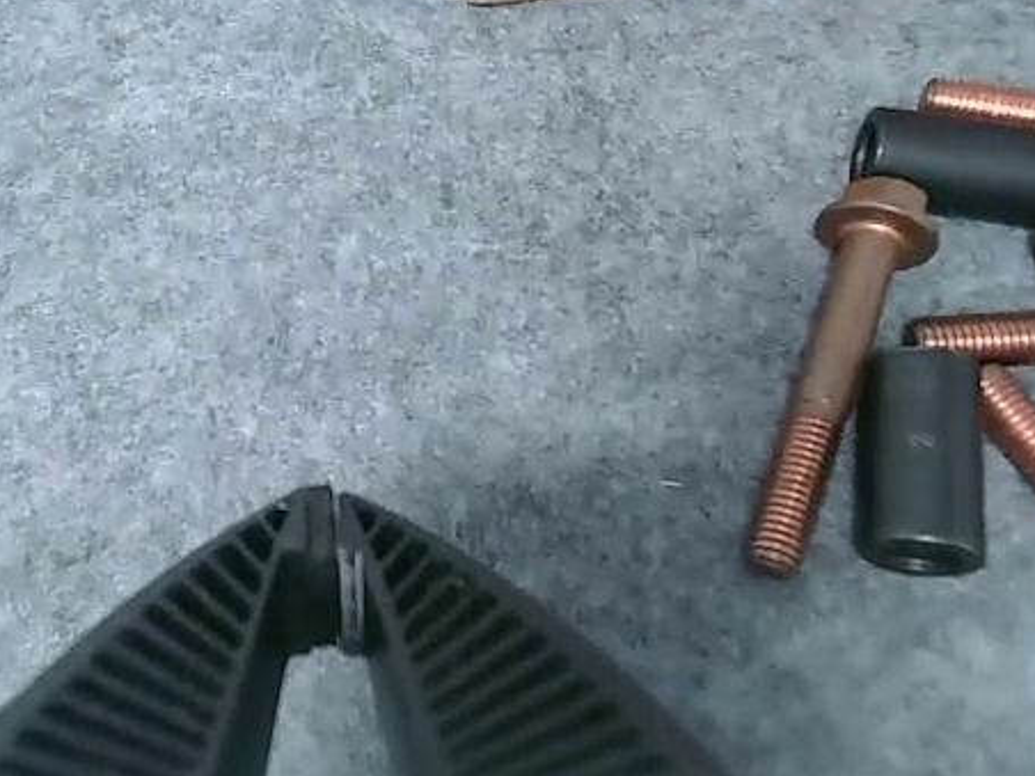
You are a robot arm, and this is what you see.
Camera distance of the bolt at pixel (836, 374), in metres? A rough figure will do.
0.18 m
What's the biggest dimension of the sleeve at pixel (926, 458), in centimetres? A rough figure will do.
4 cm
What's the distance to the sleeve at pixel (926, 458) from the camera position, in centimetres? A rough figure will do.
16 cm
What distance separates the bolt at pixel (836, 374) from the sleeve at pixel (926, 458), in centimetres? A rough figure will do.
2 cm
